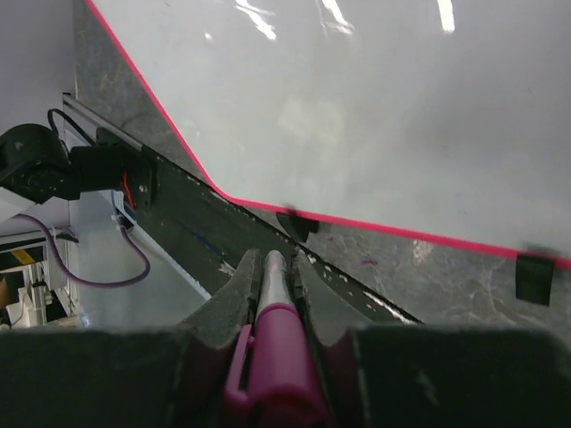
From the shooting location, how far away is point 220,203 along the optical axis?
1.209ft

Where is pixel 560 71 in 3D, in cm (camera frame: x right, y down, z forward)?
(7.8, -4.1, 10.4)

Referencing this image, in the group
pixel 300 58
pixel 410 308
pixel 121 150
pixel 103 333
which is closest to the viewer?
pixel 103 333

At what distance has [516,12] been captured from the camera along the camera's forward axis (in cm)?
10.1

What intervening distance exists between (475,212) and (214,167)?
0.641ft

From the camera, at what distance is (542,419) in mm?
30

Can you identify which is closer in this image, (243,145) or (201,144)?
(243,145)

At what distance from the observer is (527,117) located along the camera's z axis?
0.389 ft

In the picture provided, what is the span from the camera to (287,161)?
222 mm

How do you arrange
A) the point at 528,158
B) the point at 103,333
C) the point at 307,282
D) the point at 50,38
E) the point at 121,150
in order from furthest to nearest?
the point at 50,38 → the point at 121,150 → the point at 528,158 → the point at 307,282 → the point at 103,333

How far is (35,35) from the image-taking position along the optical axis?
63.4 cm

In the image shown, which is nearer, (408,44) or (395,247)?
(408,44)

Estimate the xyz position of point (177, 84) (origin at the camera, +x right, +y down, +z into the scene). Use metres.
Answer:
(-0.071, -0.085, 0.239)

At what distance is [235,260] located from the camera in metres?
0.363

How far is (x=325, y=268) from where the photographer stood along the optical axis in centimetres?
28.3

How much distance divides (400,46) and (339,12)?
0.026 meters

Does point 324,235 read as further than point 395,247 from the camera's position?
Yes

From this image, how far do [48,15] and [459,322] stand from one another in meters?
0.786

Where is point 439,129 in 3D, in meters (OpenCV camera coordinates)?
(0.060, -0.033, 0.142)

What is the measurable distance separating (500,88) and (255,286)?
0.100m

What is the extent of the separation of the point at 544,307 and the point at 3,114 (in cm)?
82.5

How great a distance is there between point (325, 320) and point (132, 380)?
0.053m

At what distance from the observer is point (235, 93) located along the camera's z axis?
0.681 ft
